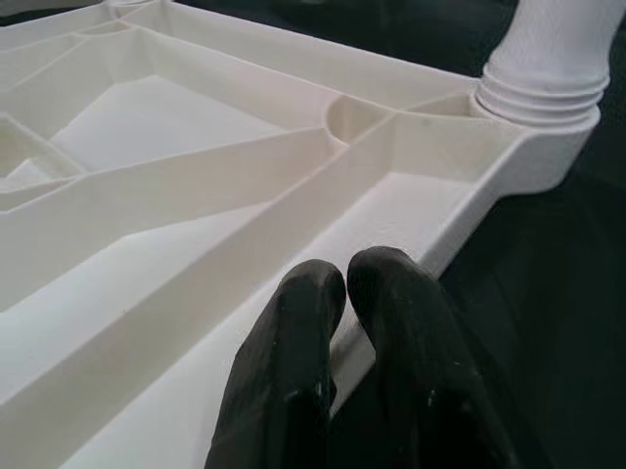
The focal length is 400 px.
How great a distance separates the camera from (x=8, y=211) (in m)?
0.124

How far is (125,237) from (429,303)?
0.421ft

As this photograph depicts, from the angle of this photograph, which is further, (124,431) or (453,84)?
(453,84)

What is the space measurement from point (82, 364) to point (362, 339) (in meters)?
0.068

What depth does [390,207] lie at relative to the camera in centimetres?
16.1

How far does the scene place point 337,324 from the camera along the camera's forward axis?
0.088m

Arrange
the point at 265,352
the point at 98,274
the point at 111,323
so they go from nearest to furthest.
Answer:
1. the point at 265,352
2. the point at 111,323
3. the point at 98,274

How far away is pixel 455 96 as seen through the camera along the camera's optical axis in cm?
17.7

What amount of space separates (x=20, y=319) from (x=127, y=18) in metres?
0.221

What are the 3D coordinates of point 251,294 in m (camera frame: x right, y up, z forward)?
(-0.021, -0.022, 0.132)

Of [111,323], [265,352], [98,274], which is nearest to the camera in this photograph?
[265,352]

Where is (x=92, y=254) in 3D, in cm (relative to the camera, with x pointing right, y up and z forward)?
(-8.4, -1.0, 15.1)

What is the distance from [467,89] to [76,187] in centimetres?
16.3

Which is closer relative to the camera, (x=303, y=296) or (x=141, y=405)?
(x=303, y=296)

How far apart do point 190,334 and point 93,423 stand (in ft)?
0.106

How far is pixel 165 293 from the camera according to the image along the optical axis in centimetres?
11.1

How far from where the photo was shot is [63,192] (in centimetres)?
13.7

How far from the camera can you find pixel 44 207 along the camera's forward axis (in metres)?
0.135

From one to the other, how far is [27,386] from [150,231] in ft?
0.261

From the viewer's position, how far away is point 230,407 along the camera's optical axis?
0.211 ft

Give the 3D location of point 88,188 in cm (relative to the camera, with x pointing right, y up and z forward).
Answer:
(-8.1, 1.4, 14.3)

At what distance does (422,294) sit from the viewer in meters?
0.070

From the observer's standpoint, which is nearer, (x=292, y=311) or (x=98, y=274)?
(x=292, y=311)
